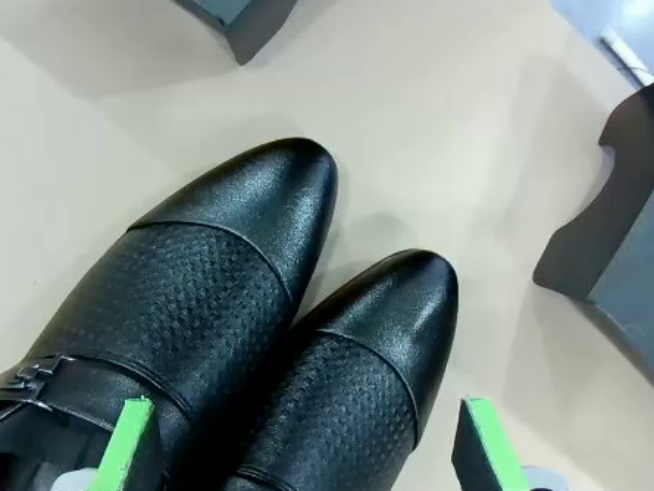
**Is the spot at pixel x=66, y=175 less than 10 cm out from the lens?**
no

**Can you tell if the spot at pixel x=84, y=193 is more than 40 cm away from the camera?**
no

**Compared with the spot at pixel x=25, y=397, is the spot at pixel x=369, y=31 farther from the camera?**
yes

**What's the z-distance of the spot at pixel x=112, y=322 from the camera? Tell me briefly.**
Roughly 18.8 cm from the viewpoint.

**What's the spatial distance between the spot at pixel x=369, y=31 and the spot at pixel x=84, y=193? Tell me briefly.**
The distance is about 19.0 cm.

